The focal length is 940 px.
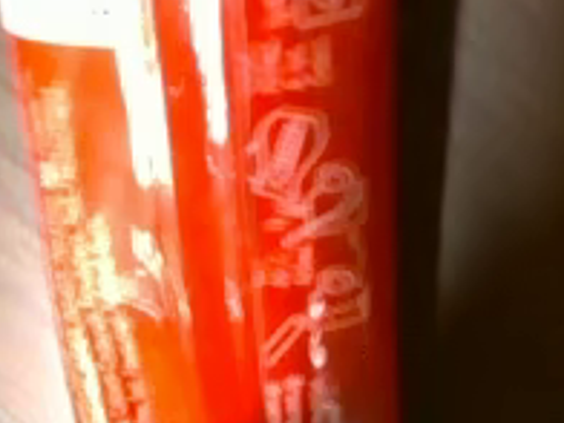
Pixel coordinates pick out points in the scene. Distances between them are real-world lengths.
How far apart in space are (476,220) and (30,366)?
1.84 inches

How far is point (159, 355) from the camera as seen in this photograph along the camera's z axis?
78mm

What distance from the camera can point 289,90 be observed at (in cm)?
6.9

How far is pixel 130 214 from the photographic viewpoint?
0.247 ft

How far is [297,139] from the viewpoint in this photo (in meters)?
0.070

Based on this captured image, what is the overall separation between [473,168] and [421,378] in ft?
0.063

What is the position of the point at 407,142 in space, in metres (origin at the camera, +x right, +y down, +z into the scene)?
(0.009, -0.005, 0.075)

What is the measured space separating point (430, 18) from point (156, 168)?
23 millimetres

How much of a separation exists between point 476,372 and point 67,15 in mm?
44

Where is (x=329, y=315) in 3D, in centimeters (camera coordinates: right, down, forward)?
(0.4, 0.8, 7.5)

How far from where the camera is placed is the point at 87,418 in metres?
0.085

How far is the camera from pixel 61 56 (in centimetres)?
7.3

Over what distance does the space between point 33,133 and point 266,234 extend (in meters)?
0.022

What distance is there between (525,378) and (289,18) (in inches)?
1.38

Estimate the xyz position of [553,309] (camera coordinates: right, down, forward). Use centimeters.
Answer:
(2.1, 0.8, 7.6)

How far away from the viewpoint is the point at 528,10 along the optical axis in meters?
0.069

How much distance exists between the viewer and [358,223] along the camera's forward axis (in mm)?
73

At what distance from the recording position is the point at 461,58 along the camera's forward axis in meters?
0.071
